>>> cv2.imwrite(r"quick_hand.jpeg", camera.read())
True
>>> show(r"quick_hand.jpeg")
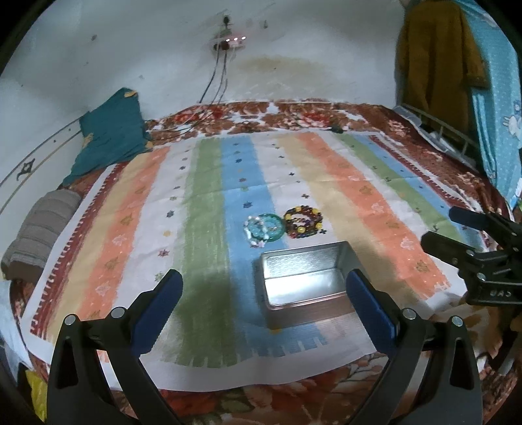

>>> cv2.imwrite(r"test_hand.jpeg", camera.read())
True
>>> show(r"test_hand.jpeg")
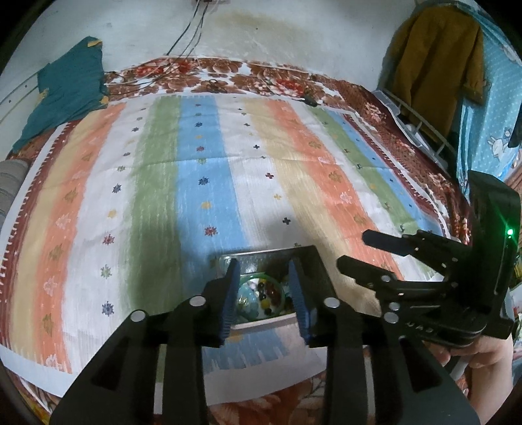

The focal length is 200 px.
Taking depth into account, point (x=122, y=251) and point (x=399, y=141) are 1.216 m apart.
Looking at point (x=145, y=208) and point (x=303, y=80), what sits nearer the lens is point (x=145, y=208).
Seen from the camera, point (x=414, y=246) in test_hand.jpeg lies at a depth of 0.155 m.
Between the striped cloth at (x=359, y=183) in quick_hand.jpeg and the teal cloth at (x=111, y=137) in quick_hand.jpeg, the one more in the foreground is the striped cloth.
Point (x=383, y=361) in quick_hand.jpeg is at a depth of 0.156 m.
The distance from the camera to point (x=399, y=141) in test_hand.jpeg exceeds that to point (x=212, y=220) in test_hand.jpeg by 0.512 m.
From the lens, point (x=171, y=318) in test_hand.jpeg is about 0.068 m away.
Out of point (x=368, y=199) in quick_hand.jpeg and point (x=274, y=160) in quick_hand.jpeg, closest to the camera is point (x=368, y=199) in quick_hand.jpeg.
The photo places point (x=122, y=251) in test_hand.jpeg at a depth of 0.259 m.
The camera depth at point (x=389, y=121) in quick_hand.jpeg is 0.960 m.
